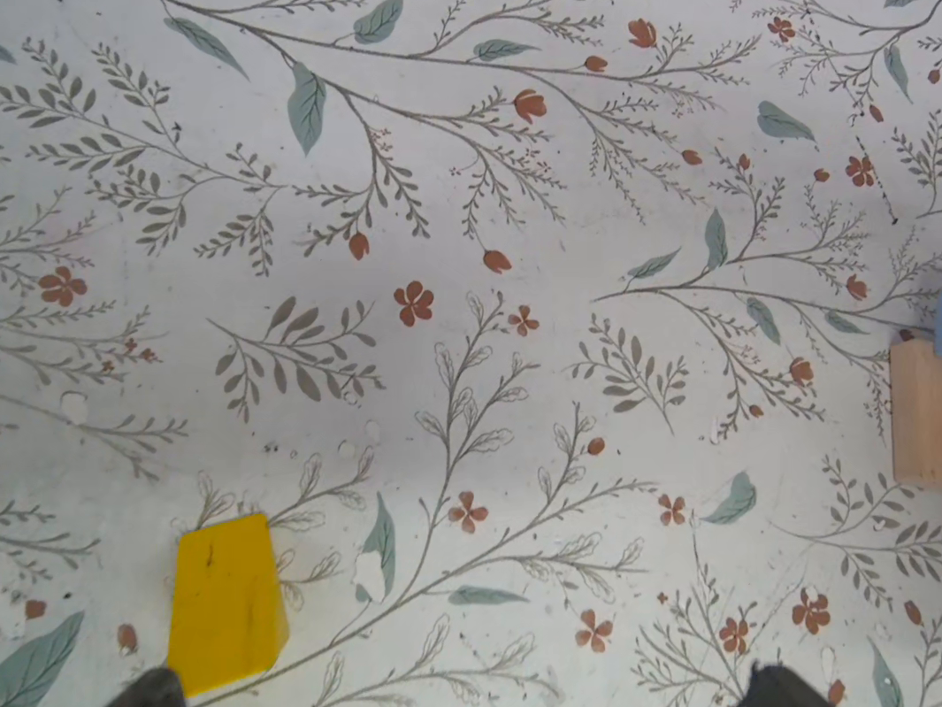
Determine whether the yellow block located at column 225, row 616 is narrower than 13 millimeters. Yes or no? no
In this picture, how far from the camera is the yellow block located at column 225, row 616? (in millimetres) The camera is 178 millimeters from the yellow block located at column 225, row 616.
